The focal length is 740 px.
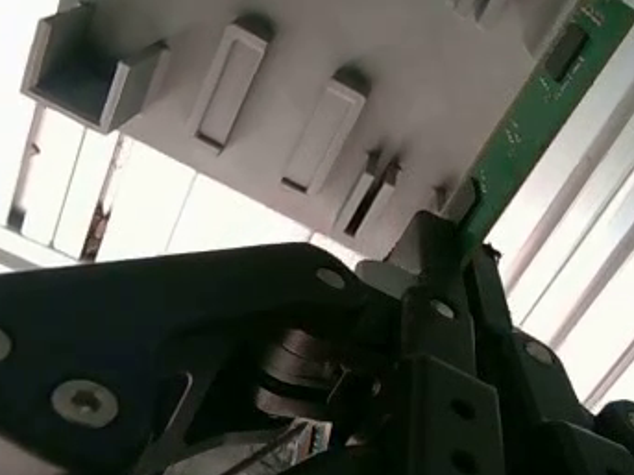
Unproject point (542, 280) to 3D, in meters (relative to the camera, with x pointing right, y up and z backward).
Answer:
(0.115, -0.021, -0.362)

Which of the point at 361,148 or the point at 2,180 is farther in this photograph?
the point at 2,180

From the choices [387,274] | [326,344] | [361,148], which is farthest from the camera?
[361,148]

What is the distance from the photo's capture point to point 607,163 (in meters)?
0.331

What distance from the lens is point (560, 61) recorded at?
15.0 cm

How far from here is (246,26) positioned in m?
0.327

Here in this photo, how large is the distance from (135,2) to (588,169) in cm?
21.4

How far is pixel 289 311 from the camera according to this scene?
10.8 cm

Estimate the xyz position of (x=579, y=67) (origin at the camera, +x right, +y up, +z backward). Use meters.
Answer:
(0.053, 0.034, -0.147)

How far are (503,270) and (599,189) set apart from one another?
0.202 ft

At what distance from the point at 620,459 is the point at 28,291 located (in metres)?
0.079

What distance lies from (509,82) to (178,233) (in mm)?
180

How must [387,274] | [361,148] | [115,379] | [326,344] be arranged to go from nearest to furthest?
[115,379], [326,344], [387,274], [361,148]

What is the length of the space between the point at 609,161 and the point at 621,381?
127 millimetres

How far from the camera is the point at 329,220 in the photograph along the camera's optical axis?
0.358 m

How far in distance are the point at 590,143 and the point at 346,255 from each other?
130mm

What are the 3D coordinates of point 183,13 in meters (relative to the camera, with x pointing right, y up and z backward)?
(-0.056, 0.095, -0.330)

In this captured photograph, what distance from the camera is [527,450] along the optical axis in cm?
10.3

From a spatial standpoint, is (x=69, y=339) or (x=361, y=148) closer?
(x=69, y=339)

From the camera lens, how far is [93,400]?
0.255 feet

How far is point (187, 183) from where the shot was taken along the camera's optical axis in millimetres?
372

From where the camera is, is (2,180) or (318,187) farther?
(2,180)

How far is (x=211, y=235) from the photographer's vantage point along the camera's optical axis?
1.254 ft
